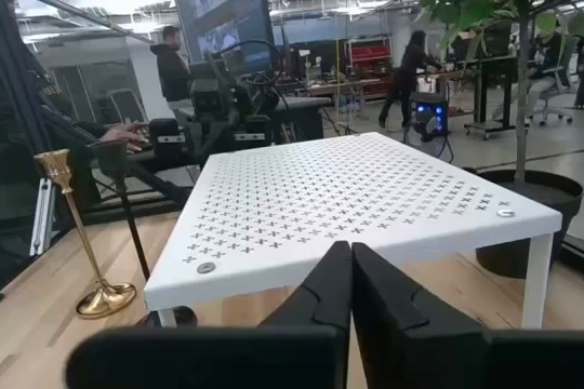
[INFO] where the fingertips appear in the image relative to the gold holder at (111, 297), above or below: above
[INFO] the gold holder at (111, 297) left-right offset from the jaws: 265 millimetres to the left
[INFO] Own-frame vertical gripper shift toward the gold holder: down
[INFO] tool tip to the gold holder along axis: 260 millimetres
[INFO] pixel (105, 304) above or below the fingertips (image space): below
